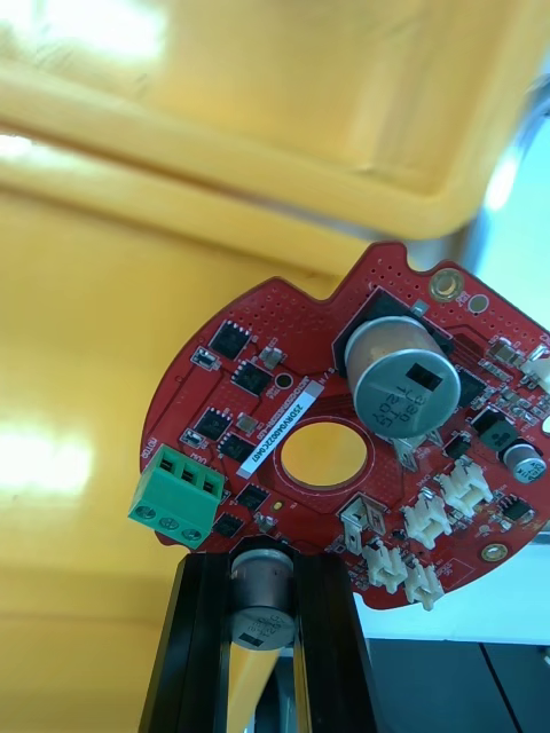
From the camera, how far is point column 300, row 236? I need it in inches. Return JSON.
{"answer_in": 6.2}

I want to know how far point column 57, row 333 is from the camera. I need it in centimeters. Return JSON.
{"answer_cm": 22.1}

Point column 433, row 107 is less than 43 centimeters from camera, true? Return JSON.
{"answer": true}

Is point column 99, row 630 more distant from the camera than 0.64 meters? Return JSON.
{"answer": false}

